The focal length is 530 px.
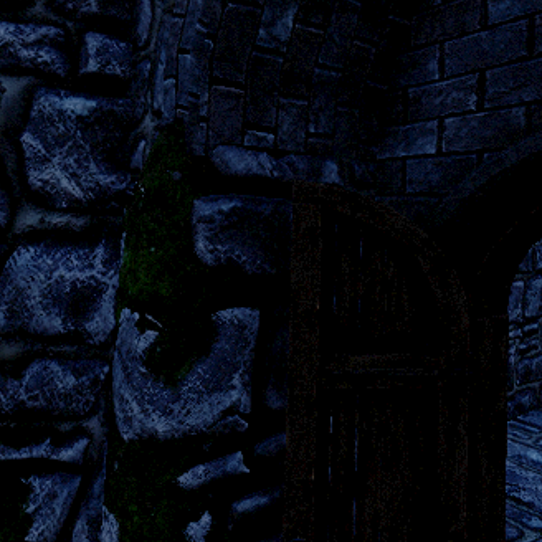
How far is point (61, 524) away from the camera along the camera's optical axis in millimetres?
2892

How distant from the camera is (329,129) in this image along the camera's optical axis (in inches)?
102

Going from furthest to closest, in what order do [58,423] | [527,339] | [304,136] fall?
[527,339] → [58,423] → [304,136]

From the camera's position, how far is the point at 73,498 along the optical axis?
2905 mm

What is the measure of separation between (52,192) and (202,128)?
3.72 feet

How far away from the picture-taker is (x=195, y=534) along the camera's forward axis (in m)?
2.45

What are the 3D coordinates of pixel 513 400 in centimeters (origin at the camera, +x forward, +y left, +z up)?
(660, -312, -165)

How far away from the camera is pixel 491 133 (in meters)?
2.16

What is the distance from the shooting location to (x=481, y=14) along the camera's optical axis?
2.16 meters

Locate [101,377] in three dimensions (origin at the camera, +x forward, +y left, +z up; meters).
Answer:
(2.91, 0.79, -0.49)

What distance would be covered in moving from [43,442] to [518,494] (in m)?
4.08

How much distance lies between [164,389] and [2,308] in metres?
1.14

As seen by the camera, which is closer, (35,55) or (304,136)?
(304,136)

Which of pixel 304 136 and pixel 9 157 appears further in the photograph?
pixel 9 157

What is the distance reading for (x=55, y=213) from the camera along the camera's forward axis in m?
3.01

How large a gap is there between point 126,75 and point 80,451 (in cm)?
192

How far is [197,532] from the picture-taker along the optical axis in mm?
2450

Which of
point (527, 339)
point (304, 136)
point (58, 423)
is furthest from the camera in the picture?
point (527, 339)

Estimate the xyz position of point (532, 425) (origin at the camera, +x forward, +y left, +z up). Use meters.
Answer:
(6.40, -3.28, -1.91)

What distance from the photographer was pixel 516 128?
6.75 ft

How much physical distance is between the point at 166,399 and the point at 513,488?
4105 millimetres

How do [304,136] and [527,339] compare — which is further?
[527,339]

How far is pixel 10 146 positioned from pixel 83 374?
4.12 ft
